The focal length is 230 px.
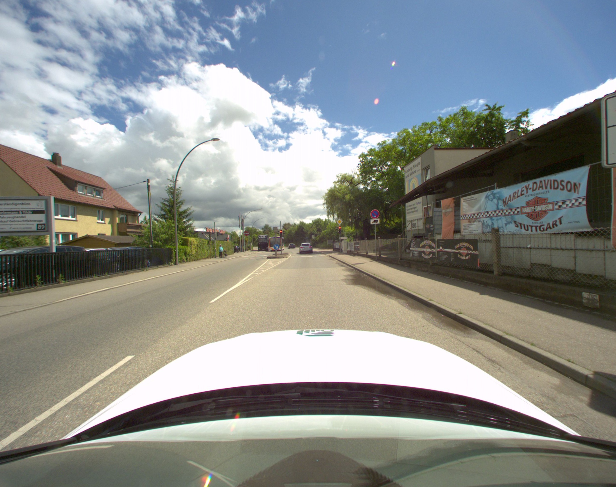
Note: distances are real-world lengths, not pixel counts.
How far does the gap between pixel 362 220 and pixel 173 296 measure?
27.9 metres

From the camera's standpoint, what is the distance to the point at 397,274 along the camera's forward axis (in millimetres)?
9205

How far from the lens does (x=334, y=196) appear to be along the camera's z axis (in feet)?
105

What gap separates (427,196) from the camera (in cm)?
1618

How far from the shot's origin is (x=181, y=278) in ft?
37.4

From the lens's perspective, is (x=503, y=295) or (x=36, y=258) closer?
(x=503, y=295)

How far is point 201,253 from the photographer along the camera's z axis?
23576 mm

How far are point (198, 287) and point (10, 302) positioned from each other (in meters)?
5.21

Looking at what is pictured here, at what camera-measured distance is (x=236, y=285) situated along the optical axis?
8.42 metres

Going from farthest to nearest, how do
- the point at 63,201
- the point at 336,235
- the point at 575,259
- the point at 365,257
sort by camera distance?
the point at 336,235
the point at 63,201
the point at 365,257
the point at 575,259

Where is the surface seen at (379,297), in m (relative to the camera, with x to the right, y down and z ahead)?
(1.80, 1.46, 6.14)

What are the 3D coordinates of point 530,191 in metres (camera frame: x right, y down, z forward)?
(5.79, -1.32, 6.10)

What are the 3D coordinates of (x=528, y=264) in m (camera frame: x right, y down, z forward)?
(5.94, 0.60, 6.34)

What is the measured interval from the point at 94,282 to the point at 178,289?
5.63 m

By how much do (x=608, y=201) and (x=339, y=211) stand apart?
27.8 m

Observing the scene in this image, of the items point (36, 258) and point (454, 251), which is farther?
point (36, 258)

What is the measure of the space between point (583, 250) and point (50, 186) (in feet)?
118

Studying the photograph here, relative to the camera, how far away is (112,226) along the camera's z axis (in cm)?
2837

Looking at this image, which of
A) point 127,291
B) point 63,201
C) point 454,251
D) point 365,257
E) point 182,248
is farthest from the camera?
point 63,201

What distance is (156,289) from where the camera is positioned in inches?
327

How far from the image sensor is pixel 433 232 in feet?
35.2

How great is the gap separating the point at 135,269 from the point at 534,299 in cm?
1771

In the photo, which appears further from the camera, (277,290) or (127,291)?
(127,291)
